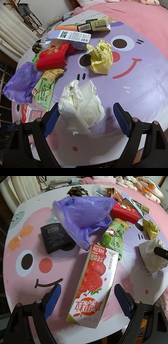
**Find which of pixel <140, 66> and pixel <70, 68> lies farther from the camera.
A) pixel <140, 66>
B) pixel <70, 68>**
B)

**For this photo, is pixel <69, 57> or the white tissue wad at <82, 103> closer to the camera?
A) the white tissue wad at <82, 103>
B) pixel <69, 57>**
A)

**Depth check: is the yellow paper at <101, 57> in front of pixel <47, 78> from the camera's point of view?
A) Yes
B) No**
A)

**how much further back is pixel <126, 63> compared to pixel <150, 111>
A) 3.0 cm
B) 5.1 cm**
B)

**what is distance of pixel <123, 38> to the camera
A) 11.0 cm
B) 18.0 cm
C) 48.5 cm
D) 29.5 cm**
B)

